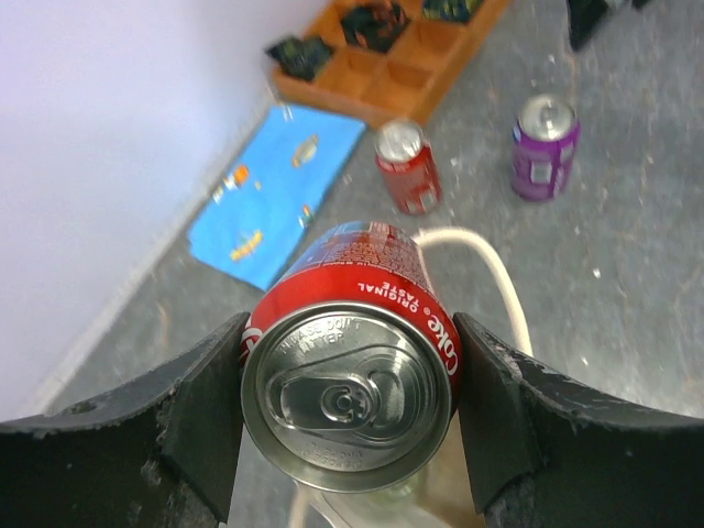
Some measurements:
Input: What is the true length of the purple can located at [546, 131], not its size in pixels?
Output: A ruler laid along the purple can located at [546, 131] would read about 0.119 m.
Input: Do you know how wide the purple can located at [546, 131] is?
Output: The width of the purple can located at [546, 131] is 0.062 m.
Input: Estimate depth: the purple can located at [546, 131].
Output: In this image, the depth of the purple can located at [546, 131] is roughly 0.424 m.
